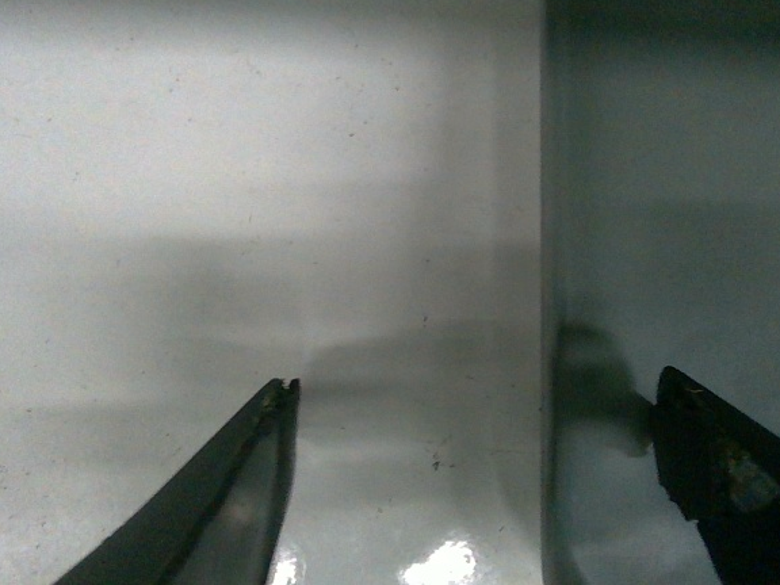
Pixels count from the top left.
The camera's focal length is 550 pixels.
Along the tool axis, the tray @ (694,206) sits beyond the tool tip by 2.7 cm.
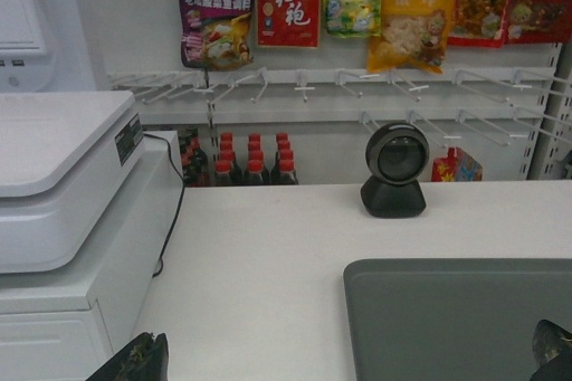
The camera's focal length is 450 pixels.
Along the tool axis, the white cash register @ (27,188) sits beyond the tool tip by 20.9 cm.
